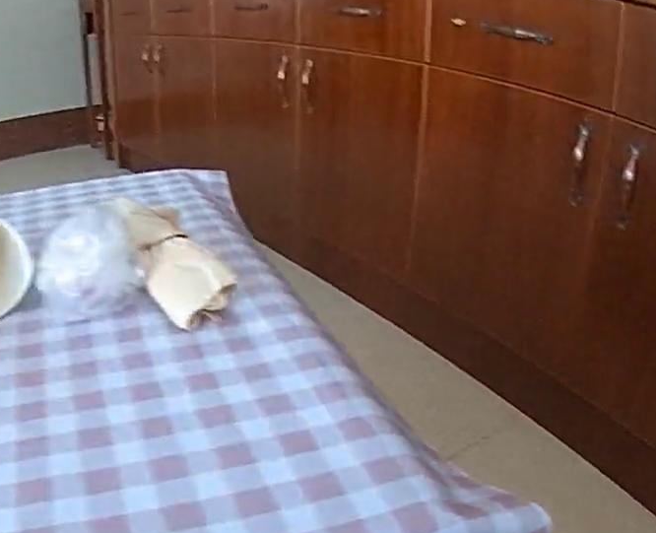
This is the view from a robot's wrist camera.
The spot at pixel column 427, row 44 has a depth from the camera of 1065 millimeters.
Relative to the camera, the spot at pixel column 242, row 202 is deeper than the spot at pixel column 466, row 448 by 722 millimeters.
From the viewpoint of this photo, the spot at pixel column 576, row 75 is 854 millimeters away.
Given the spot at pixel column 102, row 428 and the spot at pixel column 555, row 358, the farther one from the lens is the spot at pixel column 555, row 358.
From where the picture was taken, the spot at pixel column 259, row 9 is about 1415 millimeters away.
